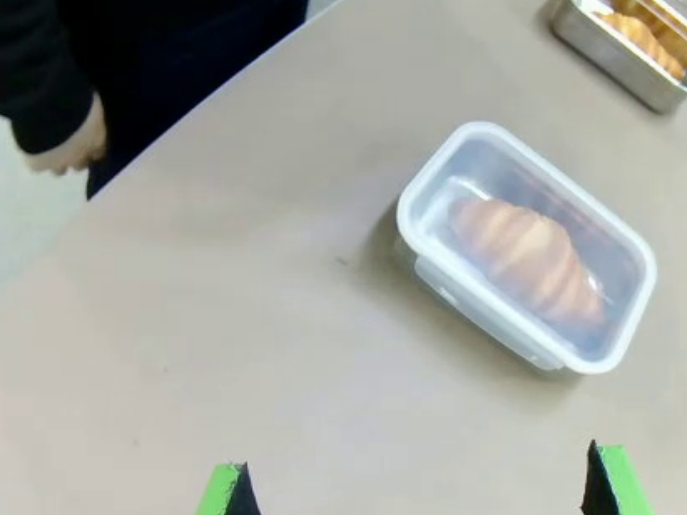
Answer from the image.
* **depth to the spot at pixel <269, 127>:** 48 cm
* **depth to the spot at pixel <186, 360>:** 39 cm
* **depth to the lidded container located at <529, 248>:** 43 cm
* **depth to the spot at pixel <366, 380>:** 41 cm
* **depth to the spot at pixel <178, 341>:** 39 cm
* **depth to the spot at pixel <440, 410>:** 41 cm
